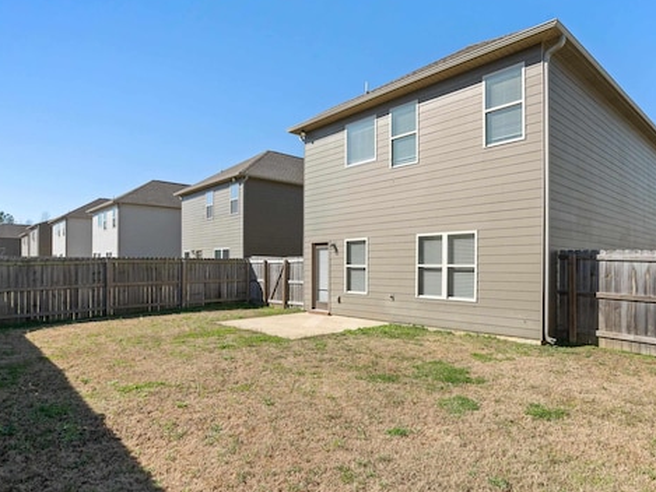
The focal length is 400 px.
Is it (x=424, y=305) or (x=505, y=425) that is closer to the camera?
(x=505, y=425)

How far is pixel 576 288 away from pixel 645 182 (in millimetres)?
7717

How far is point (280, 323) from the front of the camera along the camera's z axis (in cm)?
1034

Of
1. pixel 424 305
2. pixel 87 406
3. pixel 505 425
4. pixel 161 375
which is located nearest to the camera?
pixel 505 425

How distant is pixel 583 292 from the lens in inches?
281

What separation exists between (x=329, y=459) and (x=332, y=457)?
31mm

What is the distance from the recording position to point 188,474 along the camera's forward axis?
2998 millimetres

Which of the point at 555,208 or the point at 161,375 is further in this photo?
the point at 555,208

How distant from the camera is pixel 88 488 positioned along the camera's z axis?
2.87 metres

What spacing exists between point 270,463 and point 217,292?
41.9 feet

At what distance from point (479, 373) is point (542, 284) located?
2.76 m

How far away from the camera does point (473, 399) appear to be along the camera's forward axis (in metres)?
4.42

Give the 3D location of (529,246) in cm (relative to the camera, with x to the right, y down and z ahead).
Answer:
(381, 1, 731)

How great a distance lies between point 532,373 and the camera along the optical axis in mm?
5373

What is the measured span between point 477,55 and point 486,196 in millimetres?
2810

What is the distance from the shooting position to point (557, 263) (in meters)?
7.43

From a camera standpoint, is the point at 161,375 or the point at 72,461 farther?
the point at 161,375

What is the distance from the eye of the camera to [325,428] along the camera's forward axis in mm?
3760

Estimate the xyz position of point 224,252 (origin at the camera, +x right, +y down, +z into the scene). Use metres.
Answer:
(-4.82, 0.27, 19.68)

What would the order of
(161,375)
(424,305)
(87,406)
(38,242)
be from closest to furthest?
(87,406), (161,375), (424,305), (38,242)

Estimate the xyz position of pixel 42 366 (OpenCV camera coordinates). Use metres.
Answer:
(-4.16, 1.77, 6.39)

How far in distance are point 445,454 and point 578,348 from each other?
516 centimetres

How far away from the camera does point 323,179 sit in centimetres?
1192
